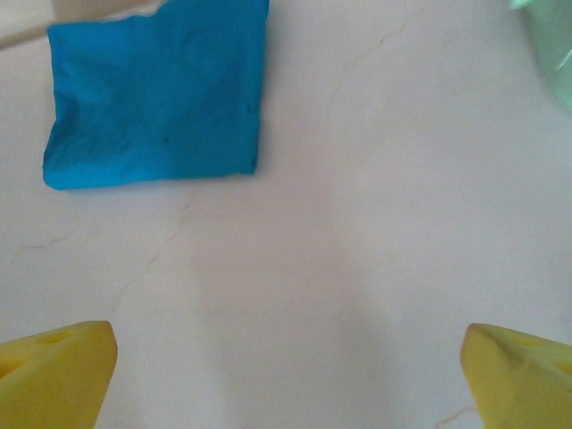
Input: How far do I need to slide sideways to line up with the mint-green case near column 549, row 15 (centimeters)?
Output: right by 16.6
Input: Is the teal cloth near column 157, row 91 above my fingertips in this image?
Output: yes
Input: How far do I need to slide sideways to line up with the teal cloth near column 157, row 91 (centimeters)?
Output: left by 13.2
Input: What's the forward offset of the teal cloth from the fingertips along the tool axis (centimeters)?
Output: 30.1
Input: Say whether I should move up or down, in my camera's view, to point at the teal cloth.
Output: up
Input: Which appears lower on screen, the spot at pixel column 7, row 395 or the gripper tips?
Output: the spot at pixel column 7, row 395
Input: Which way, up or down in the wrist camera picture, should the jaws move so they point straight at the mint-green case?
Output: up
